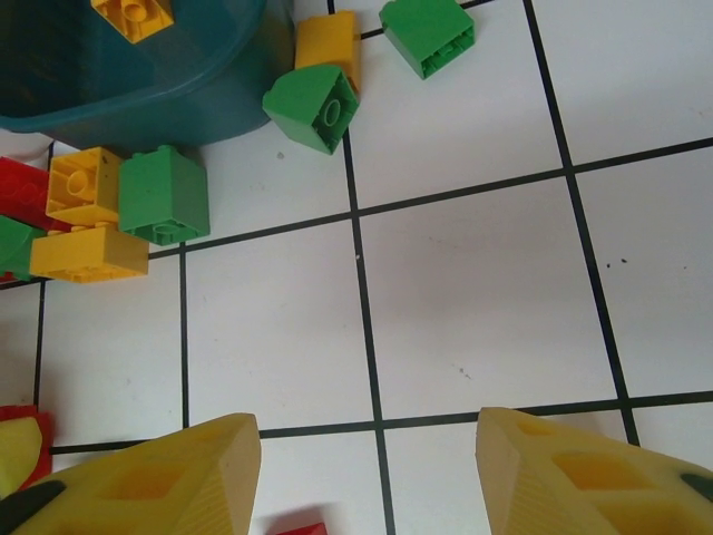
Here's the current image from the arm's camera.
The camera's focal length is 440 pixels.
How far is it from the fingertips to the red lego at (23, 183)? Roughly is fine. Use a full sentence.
The straight-line distance between the gripper tips and the red lego at (23, 183) is 0.27 meters.
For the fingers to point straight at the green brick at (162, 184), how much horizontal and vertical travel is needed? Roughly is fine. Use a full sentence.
Lining up the fingers on the green brick at (162, 184) means moving them 0.10 meters left and 0.01 meters up.
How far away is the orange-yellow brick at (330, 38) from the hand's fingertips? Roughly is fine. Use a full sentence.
The orange-yellow brick at (330, 38) is located 0.20 meters from the end effector's fingertips.
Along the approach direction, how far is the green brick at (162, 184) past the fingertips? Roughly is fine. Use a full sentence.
For the fingertips to be even with the green brick at (162, 184), the arm must advance 0.14 meters.
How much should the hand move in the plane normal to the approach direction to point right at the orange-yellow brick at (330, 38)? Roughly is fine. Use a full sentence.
To center the orange-yellow brick at (330, 38) on the tool axis, the gripper moves 0.02 meters left and 0.08 meters up.
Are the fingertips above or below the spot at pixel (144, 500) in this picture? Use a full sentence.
In the picture, the fingertips are above the spot at pixel (144, 500).
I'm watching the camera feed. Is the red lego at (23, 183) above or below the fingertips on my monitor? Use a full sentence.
In the camera image, the red lego at (23, 183) is above the fingertips.
